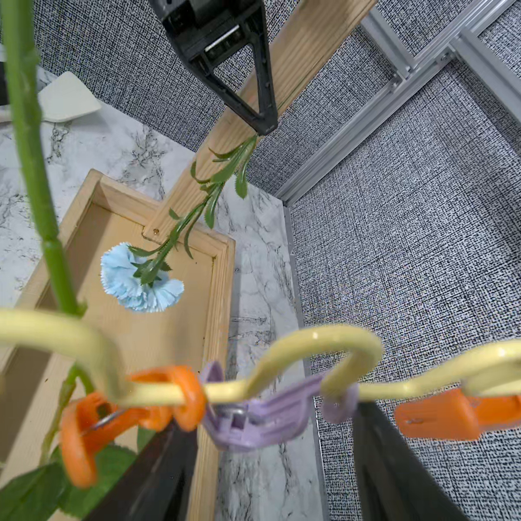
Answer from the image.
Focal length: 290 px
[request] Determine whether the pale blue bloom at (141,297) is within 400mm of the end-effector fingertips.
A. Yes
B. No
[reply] A
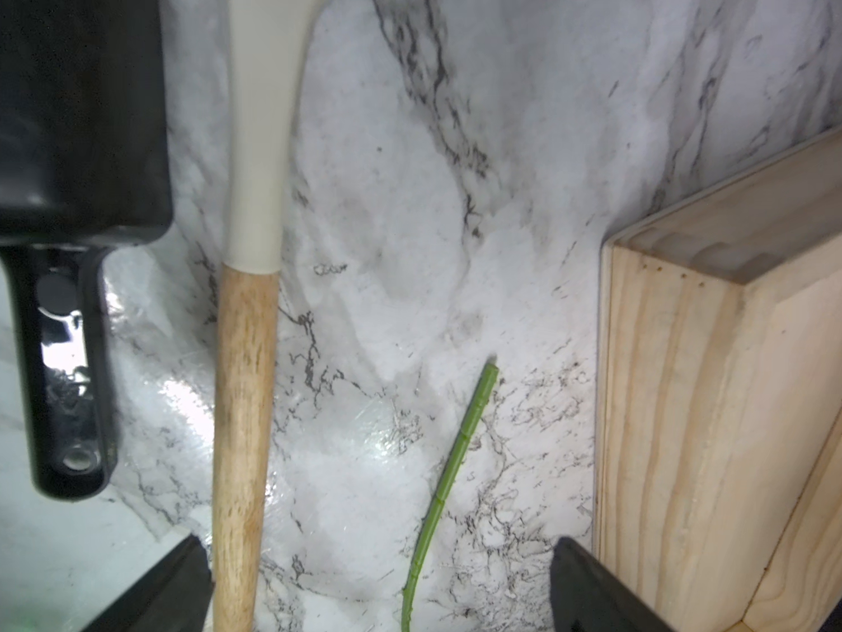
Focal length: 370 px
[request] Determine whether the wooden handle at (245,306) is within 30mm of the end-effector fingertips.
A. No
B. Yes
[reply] A
